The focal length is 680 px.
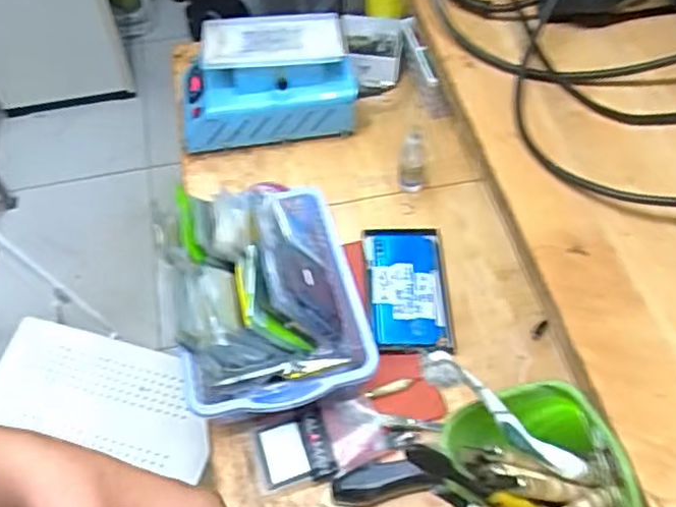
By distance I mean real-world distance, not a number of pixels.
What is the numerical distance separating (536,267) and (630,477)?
0.119 meters

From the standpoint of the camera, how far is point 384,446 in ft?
2.350

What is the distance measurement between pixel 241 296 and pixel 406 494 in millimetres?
264

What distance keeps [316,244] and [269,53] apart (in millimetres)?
281

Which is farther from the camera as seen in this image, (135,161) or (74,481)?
(135,161)

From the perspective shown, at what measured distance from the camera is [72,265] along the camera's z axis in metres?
1.807

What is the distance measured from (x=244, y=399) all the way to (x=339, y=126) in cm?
46.0

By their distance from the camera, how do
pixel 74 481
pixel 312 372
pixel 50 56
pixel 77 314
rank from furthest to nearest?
pixel 50 56
pixel 77 314
pixel 312 372
pixel 74 481

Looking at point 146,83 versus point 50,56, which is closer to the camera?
point 50,56

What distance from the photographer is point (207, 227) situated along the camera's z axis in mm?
762

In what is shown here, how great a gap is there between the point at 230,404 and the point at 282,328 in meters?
0.100

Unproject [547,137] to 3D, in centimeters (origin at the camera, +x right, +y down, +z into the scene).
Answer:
(13.2, -7.3, 43.0)

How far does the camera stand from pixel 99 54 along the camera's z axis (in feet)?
6.300

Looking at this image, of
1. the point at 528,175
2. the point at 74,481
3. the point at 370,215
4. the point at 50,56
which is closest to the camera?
the point at 74,481

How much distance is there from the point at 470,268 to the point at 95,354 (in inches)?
25.49

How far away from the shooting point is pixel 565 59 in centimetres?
46.7

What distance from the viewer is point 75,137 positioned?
204.9cm

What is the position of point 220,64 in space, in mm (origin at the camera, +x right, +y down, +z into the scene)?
(-159, -256, 910)

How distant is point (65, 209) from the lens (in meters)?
1.868

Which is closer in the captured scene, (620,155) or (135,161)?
(620,155)

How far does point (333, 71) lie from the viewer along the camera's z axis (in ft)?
3.018

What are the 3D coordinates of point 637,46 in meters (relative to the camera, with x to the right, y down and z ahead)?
(0.211, -0.146, 0.479)

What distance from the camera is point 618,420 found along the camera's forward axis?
0.328m
